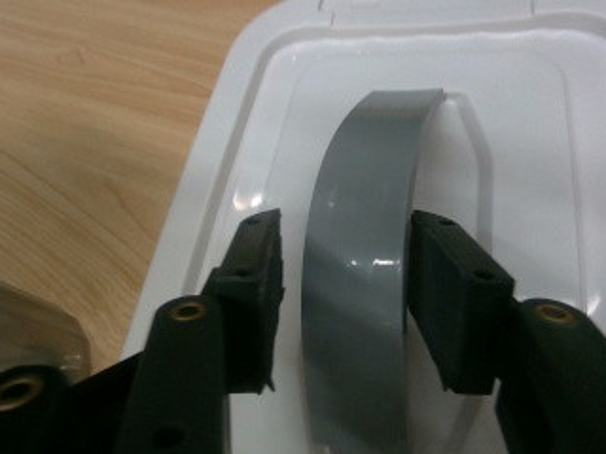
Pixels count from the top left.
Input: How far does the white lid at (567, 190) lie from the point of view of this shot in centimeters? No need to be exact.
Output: 13 cm
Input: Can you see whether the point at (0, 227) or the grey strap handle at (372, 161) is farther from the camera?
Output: the point at (0, 227)
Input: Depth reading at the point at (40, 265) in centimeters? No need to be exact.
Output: 17 cm
